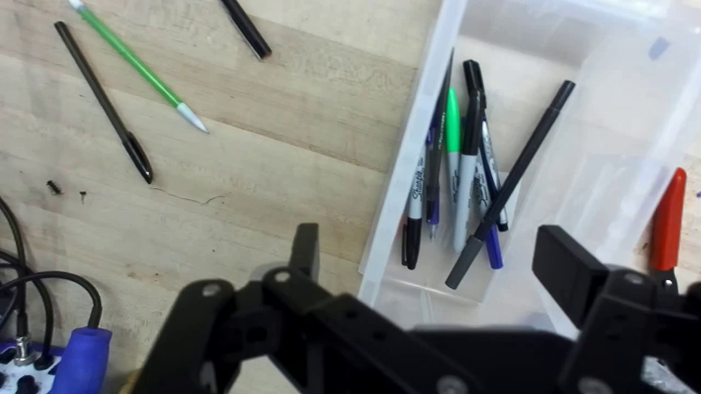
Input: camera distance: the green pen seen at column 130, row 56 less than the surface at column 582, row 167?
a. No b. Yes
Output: a
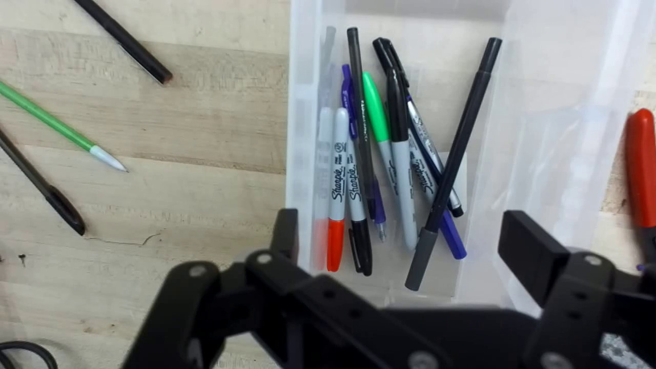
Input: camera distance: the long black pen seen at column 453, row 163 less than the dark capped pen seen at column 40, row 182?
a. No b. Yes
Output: b
